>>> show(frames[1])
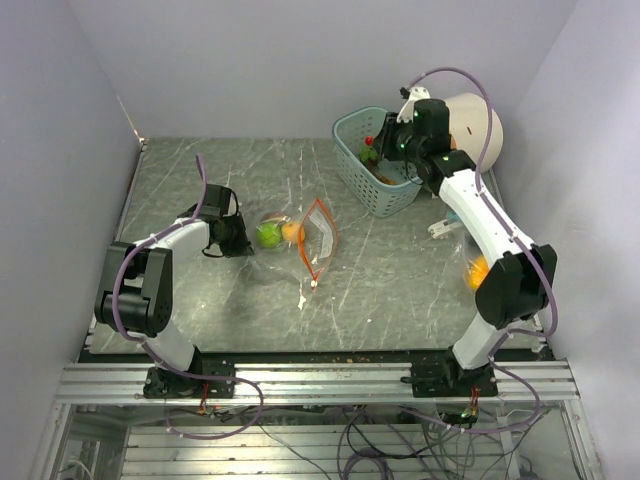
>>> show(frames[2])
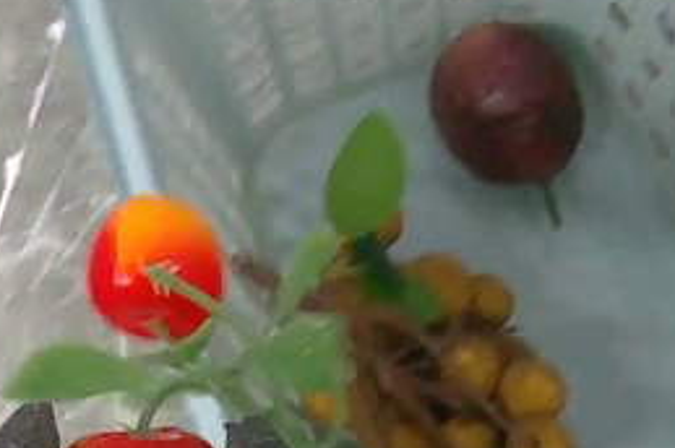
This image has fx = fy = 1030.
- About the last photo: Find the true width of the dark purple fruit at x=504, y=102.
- 5.5 cm.
